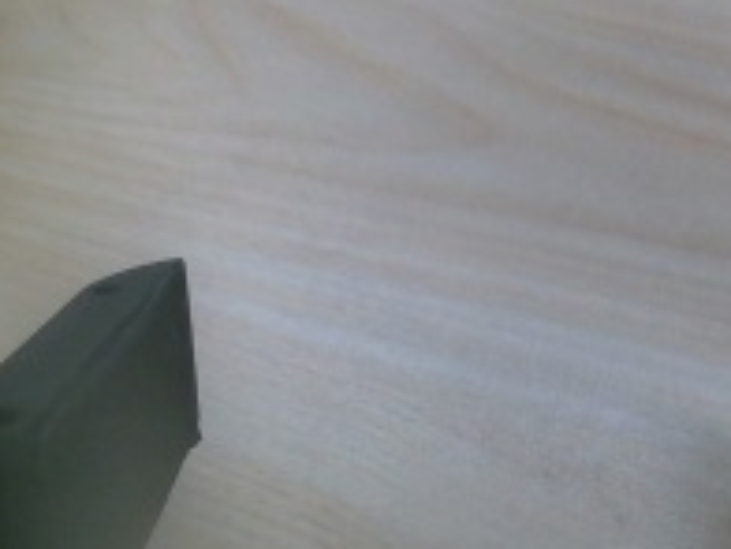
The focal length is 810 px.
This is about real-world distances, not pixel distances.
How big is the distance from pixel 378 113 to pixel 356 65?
0.048 feet

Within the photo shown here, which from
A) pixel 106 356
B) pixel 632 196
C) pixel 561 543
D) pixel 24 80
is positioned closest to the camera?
pixel 106 356

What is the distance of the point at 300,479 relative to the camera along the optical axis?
0.138 m

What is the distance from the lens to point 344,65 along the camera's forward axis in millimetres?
176

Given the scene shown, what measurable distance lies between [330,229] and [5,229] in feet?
0.232

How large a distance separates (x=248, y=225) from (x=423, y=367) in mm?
47

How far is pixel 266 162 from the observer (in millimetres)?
169

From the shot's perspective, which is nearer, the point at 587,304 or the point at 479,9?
the point at 587,304

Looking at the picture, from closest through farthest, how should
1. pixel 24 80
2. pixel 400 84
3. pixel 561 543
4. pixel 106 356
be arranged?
1. pixel 106 356
2. pixel 561 543
3. pixel 400 84
4. pixel 24 80

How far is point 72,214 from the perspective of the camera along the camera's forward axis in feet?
0.568

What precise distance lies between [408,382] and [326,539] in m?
0.029

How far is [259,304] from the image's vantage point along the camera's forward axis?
0.507 ft

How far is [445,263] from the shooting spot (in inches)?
5.91

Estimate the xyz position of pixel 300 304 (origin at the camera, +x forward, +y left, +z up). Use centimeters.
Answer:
(15.3, 1.2, -0.6)

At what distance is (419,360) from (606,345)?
0.032 meters

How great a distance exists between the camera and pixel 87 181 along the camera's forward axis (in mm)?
176

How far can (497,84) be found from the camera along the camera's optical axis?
166 millimetres

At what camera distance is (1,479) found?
0.219 feet

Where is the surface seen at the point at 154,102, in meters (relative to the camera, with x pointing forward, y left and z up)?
(0.182, 0.046, 0.038)

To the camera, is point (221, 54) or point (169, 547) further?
point (221, 54)

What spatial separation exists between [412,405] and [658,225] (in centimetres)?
5.5

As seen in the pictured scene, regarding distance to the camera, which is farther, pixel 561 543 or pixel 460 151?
pixel 460 151

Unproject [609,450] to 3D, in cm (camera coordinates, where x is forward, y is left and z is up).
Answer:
(12.9, -4.0, -2.8)
